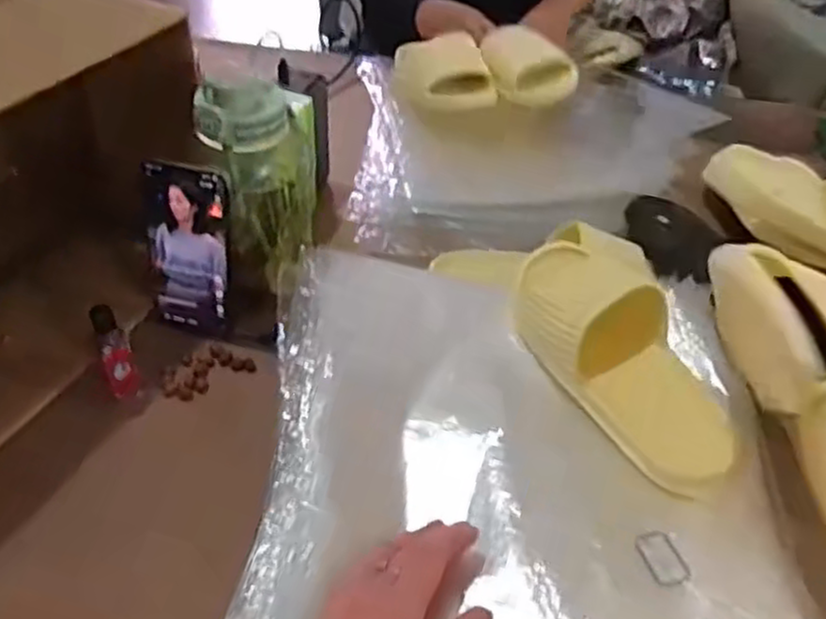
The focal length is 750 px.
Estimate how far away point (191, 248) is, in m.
0.629
